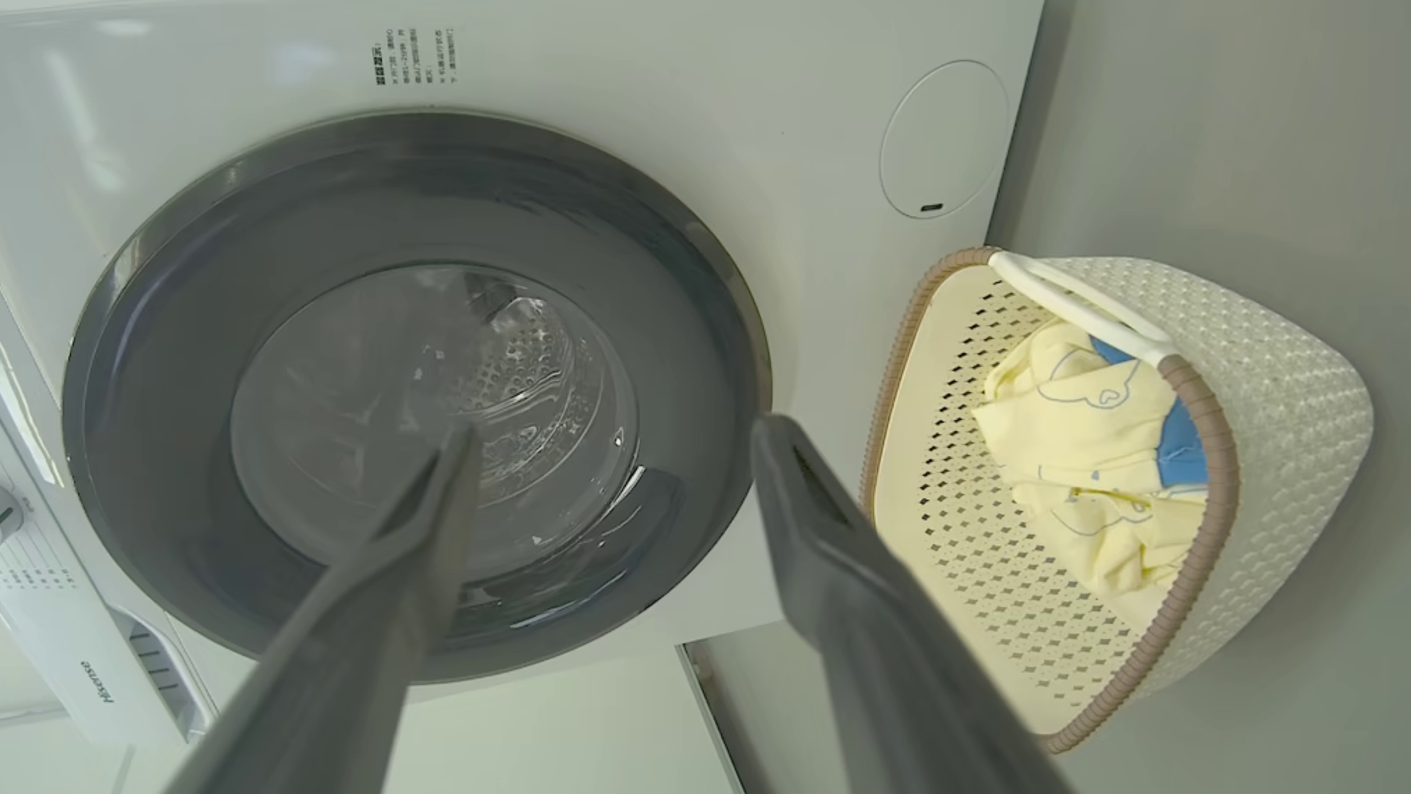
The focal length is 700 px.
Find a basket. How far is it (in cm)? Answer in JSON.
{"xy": [1269, 390], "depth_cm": 31.2}
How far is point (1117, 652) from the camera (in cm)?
46.0
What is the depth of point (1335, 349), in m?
0.35
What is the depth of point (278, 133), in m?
0.38
